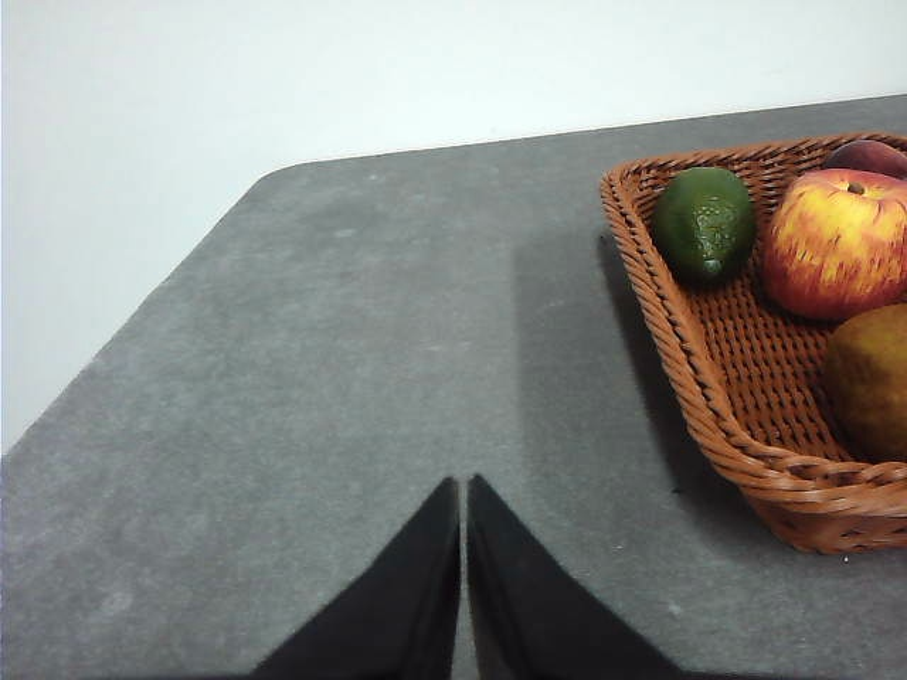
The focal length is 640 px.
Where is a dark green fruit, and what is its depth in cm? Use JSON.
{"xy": [706, 221], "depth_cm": 34.9}
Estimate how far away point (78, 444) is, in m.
0.346
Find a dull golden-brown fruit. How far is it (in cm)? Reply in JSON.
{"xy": [870, 378], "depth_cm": 24.4}
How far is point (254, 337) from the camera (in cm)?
41.6
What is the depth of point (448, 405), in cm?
33.3
